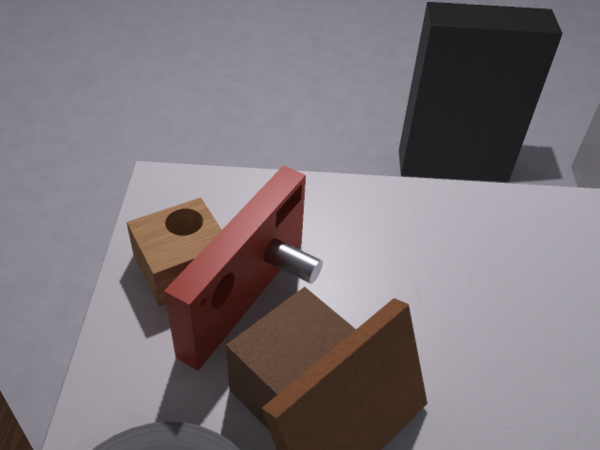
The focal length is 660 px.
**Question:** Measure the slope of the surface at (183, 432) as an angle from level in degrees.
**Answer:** 21 degrees

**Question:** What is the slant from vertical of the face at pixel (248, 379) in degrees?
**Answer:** 0 degrees

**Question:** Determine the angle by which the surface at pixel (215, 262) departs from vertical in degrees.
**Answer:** 90 degrees

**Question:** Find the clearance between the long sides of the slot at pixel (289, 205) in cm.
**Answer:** 2 centimeters

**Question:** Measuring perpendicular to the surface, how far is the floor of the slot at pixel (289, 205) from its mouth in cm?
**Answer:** 1 centimeter

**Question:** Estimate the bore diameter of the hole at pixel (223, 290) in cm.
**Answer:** 4 centimeters

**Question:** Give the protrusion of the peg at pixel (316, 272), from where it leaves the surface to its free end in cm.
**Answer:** 5 centimeters

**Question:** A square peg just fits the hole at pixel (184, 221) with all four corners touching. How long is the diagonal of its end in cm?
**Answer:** 4 centimeters

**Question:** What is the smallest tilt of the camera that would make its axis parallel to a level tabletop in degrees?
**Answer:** 46 degrees

